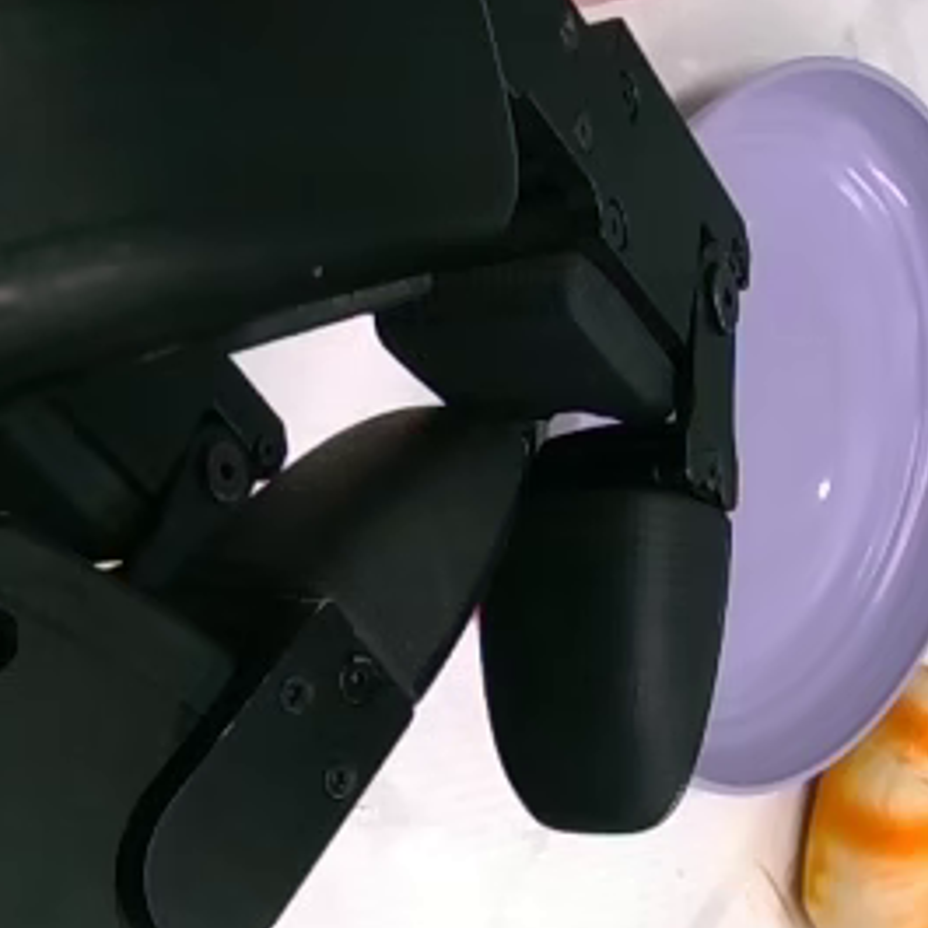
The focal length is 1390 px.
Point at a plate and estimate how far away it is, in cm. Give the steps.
Position in the image: (866, 313)
Edge pixels: (846, 61), (850, 743)
Size in the image = √((850 − 846)² + (743 − 61)²) = 682 px
Physical size ≈ 20.4 cm
Depth = focal length × physical size ÷ size in the image = 1390 × 20.4 ÷ 682 = 41.6 cm
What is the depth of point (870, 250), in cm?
42.7
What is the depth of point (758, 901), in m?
0.468
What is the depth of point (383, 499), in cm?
12.2
